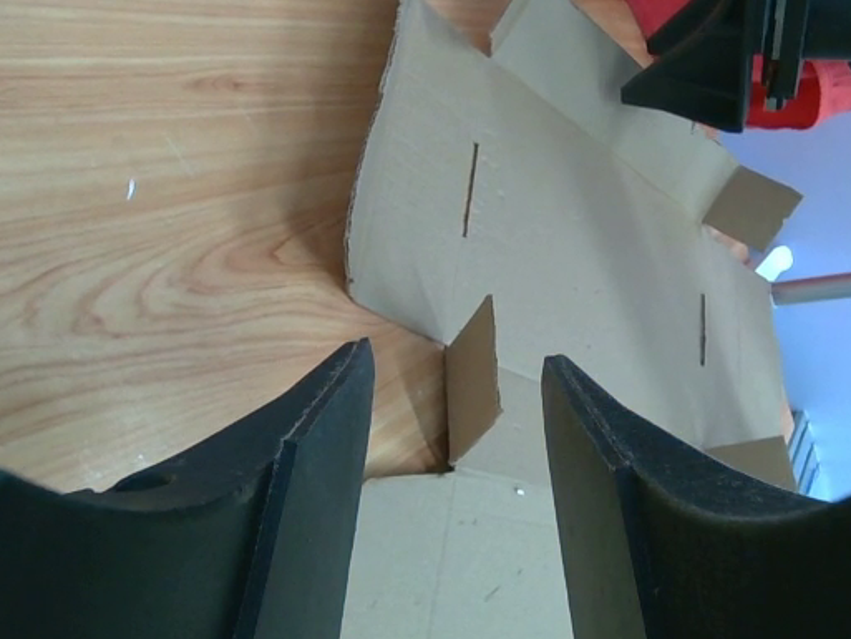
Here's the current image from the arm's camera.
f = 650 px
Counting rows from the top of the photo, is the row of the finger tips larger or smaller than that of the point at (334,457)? Smaller.
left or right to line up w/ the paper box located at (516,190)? Right.
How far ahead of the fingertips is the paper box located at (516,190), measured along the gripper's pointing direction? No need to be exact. 21 cm.
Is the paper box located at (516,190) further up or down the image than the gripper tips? Up.
